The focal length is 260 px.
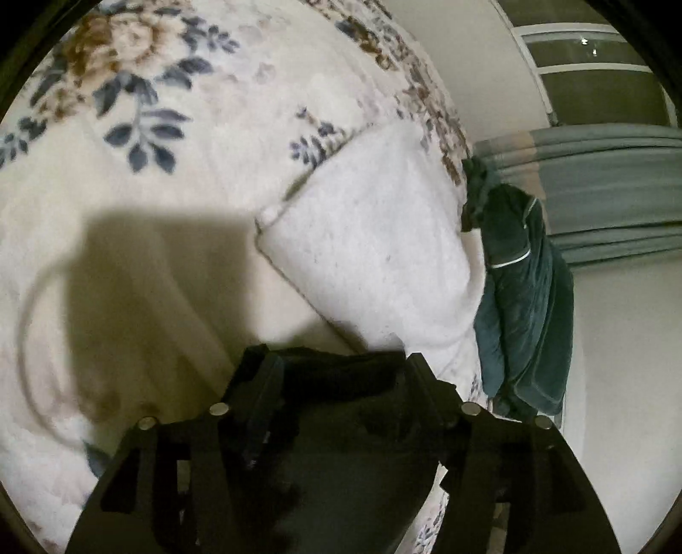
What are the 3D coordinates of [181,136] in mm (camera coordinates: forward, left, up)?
(95, 81, 76)

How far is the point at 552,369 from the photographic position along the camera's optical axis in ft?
2.24

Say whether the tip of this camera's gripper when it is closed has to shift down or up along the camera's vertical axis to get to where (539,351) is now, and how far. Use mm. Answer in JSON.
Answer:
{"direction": "down", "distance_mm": 161}

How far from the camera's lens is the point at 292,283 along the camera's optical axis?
15.2 cm

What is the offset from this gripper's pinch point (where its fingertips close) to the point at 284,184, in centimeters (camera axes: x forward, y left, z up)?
(1.8, 3.6, 9.9)

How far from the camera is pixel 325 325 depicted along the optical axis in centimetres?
17.1

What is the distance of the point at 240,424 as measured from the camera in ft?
0.21

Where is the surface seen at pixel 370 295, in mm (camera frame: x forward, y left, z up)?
(179, -17, -4)

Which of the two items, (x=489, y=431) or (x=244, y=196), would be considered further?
(x=244, y=196)

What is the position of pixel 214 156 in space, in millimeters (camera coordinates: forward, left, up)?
(111, 67, 69)

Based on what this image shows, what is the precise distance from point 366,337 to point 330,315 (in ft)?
0.12

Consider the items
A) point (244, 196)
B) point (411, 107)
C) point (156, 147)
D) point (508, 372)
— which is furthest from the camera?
point (508, 372)

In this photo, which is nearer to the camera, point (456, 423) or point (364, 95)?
point (456, 423)

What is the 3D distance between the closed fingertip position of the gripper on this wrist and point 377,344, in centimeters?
6.9

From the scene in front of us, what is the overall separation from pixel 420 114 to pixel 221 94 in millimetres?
404

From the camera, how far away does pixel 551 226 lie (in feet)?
3.80

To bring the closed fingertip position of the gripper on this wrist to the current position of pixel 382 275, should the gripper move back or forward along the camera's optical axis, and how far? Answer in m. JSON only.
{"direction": "forward", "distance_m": 0.052}

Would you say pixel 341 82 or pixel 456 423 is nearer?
pixel 456 423

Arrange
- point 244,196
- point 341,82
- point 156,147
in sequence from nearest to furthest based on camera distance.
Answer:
point 156,147
point 244,196
point 341,82

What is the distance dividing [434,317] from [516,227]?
48.4 cm

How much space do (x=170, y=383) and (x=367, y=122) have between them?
275mm

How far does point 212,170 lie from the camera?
0.11 metres

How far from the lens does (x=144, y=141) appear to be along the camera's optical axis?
0.262 ft

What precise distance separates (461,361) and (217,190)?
0.49 m

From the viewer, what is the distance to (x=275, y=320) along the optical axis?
13.9 centimetres

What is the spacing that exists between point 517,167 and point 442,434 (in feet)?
4.83

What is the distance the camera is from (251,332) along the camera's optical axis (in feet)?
0.42
